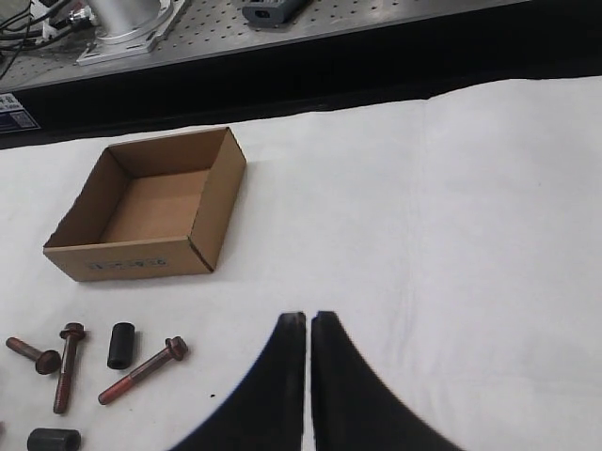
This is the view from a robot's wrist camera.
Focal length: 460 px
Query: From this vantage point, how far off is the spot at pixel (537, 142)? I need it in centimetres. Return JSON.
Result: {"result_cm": 41.1}
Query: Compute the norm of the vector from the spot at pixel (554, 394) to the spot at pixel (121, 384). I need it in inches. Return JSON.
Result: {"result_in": 11.9}
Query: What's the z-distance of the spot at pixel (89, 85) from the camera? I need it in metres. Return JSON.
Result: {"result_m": 0.675}
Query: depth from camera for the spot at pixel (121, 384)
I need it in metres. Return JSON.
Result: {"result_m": 0.355}
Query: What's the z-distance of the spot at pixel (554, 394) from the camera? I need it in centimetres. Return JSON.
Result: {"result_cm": 27.8}
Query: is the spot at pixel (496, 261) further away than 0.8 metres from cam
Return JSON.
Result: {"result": false}
